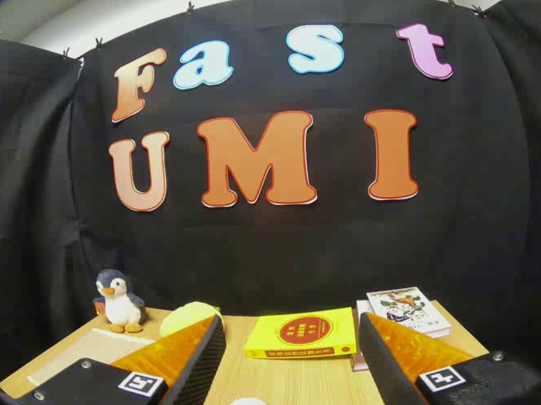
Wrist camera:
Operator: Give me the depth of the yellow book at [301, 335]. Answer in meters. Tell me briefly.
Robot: I'd say 0.522 m.
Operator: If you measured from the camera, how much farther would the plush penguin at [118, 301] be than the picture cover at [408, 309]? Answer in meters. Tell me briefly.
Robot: Just about 0.136 m.
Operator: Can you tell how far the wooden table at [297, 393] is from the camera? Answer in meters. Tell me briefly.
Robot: The wooden table at [297, 393] sits about 0.380 m away.
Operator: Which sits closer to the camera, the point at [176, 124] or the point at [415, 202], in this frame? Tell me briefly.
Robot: It's the point at [415, 202].
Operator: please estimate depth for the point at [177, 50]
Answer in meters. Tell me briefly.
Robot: It's roughly 0.825 m from the lens.
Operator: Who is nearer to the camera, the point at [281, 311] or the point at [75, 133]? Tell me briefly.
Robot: The point at [281, 311] is closer.
